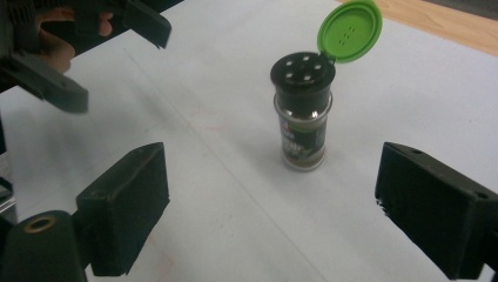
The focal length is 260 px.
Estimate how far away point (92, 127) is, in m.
0.321
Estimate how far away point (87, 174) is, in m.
0.279
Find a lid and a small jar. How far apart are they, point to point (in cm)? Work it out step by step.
Lid: pixel (351, 26), depth: about 16.3 cm
Small jar: pixel (303, 72), depth: about 16.2 cm
Offset in the image plane: about 4.4 cm
Depth offset = 16.3 - 16.2 = 0.1 cm
Distance = sqrt(offset in the image plane^2 + depth offset^2) = sqrt(4.4^2 + 0.1^2) = 4.4 cm
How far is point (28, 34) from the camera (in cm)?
16.7
